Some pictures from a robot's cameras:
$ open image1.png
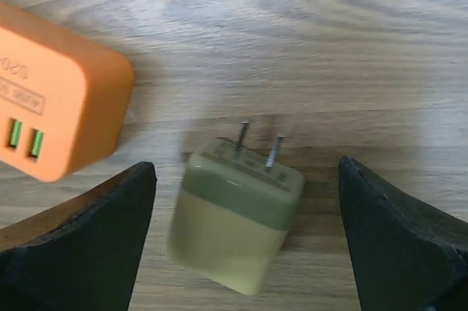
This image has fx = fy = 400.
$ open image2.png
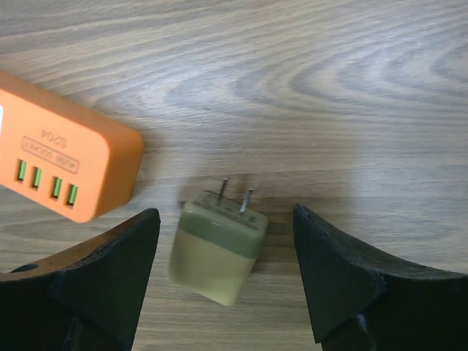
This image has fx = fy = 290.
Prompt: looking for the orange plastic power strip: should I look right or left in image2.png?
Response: left

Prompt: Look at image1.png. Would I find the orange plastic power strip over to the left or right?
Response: left

